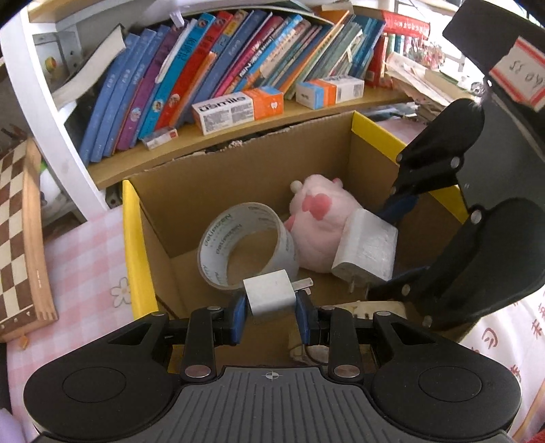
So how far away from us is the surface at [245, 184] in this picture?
Relative to the camera, the surface at [245, 184] sits at a depth of 23.7 centimetres.
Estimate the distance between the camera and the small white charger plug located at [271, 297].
The photo places the small white charger plug located at [271, 297] at a depth of 14.0 centimetres.
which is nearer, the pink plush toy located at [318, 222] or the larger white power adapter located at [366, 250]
Of the larger white power adapter located at [366, 250] and the pink plush toy located at [318, 222], the one nearer the lens is the larger white power adapter.
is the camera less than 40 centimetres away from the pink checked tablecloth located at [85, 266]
yes
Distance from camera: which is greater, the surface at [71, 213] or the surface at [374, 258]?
Between the surface at [71, 213] and the surface at [374, 258], the greater distance from the camera belongs to the surface at [71, 213].
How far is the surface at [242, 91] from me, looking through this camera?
Measured from the camera, the surface at [242, 91] is 38.1 centimetres away.
